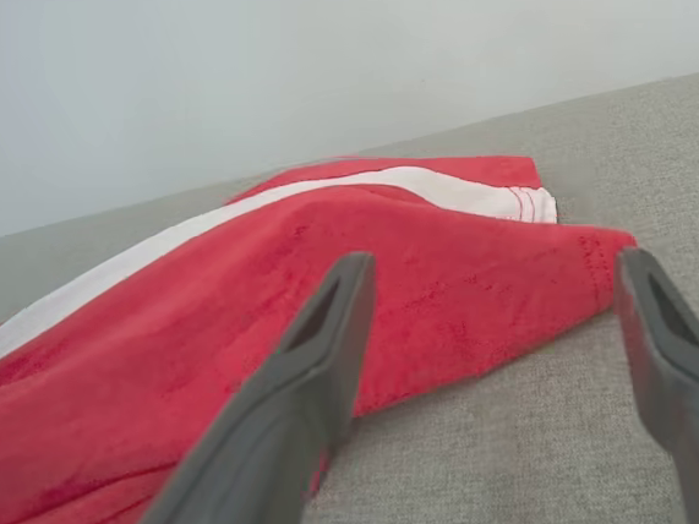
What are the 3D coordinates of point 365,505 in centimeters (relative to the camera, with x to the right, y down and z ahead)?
(0.5, 7.8, 19.8)

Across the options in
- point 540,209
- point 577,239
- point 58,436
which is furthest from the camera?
point 540,209

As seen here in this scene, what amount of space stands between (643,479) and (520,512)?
38 millimetres

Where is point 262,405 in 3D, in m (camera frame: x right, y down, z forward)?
(-0.011, 0.019, 0.084)

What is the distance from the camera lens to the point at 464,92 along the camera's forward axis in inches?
22.70

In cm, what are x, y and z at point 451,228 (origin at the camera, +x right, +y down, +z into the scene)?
(3.5, -1.2, 21.0)

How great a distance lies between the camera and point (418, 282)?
213 mm

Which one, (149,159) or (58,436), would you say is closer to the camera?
(58,436)

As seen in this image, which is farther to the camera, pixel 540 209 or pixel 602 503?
pixel 540 209

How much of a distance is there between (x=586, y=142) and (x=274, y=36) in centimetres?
37.4

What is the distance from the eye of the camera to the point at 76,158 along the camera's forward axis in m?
0.748

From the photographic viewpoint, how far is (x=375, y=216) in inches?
8.46

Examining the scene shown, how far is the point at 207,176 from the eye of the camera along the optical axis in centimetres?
71.2

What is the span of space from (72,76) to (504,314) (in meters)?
0.619

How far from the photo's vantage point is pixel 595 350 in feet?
0.651

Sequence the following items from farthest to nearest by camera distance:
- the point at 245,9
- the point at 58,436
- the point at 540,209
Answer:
the point at 245,9
the point at 540,209
the point at 58,436

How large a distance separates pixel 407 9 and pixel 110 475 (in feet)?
1.529

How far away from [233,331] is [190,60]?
487mm

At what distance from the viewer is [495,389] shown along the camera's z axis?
0.680ft

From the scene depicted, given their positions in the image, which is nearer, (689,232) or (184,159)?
(689,232)

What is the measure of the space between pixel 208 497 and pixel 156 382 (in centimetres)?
16.0

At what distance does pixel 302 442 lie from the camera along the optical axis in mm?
84

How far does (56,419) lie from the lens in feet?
0.735
